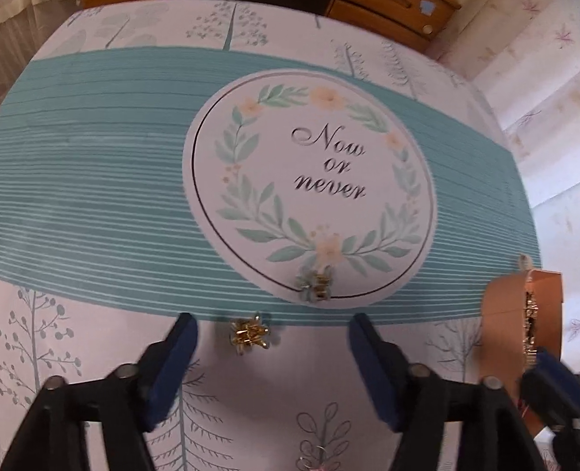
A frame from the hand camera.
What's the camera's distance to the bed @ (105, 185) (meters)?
0.156
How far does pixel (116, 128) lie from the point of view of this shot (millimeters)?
170
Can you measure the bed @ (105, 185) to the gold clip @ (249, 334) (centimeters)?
14.1
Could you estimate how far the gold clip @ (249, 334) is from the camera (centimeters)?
14.9
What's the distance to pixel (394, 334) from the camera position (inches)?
7.1
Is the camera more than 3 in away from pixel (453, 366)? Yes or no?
yes
